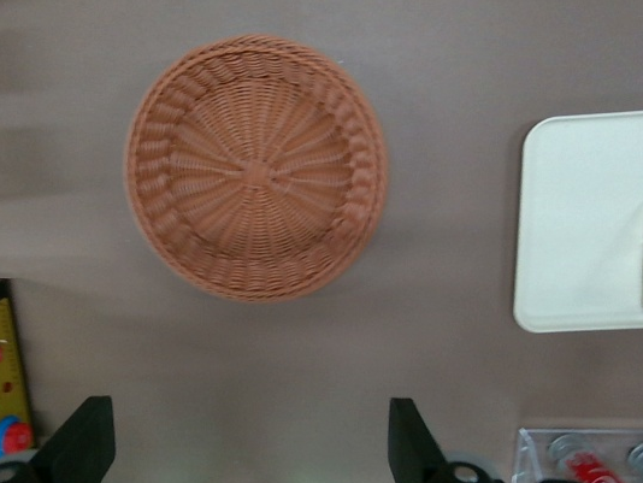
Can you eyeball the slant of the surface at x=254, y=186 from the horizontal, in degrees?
around 1 deg
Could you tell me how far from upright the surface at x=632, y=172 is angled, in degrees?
around 90 deg
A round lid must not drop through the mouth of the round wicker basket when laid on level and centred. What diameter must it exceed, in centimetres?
around 27.6 cm
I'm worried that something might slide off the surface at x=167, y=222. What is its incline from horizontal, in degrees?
around 56 deg
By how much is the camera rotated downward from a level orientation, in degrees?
around 77 deg
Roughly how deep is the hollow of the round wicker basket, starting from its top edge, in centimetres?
around 5.0 cm
